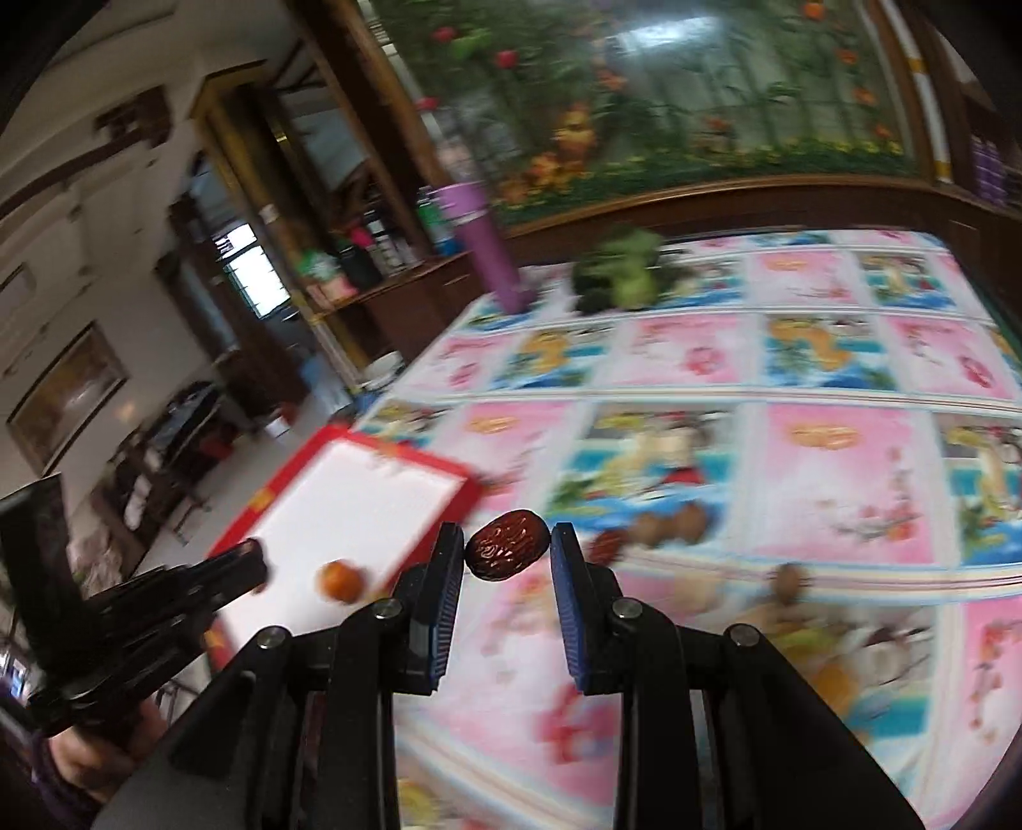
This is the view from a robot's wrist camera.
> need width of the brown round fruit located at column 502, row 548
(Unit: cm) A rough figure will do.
2 centimeters
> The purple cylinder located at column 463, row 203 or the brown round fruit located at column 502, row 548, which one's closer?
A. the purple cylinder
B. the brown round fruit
B
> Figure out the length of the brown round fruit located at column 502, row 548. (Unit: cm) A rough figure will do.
3 centimeters
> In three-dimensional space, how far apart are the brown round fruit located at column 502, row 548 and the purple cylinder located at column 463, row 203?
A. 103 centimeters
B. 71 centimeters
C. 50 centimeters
C
